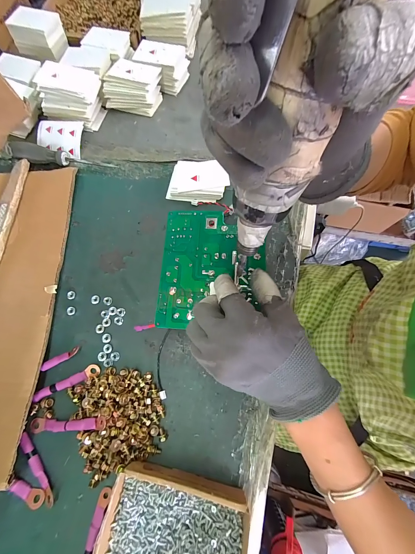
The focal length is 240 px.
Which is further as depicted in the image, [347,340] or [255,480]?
[347,340]

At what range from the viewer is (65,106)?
42.4 centimetres

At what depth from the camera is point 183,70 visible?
1.522ft

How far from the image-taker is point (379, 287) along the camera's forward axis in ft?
1.101

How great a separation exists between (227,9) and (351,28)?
36 millimetres

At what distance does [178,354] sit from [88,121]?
1.461ft

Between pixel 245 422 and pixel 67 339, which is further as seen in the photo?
pixel 67 339

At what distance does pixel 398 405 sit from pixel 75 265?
1.458 feet

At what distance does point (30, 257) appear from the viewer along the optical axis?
0.360m

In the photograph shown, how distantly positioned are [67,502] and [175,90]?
0.660 metres

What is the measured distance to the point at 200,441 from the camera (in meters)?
0.285

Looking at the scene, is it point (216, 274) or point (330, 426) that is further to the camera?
point (216, 274)

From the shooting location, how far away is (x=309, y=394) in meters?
0.193

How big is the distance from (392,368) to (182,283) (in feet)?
0.734

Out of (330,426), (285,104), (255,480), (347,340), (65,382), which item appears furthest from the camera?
(347,340)

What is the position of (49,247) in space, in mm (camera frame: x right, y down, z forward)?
(-245, -43, 363)

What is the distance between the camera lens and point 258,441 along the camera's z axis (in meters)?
0.282

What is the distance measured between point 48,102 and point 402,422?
67.2cm

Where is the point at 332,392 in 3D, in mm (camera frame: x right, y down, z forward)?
(99, 93, 195)

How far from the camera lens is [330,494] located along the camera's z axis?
19.9 centimetres

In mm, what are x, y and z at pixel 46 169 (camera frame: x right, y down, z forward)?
(-292, -190, 431)

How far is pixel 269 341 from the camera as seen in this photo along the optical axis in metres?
0.186

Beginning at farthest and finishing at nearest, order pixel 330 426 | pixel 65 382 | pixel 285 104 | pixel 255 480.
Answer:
pixel 65 382 > pixel 255 480 > pixel 330 426 > pixel 285 104
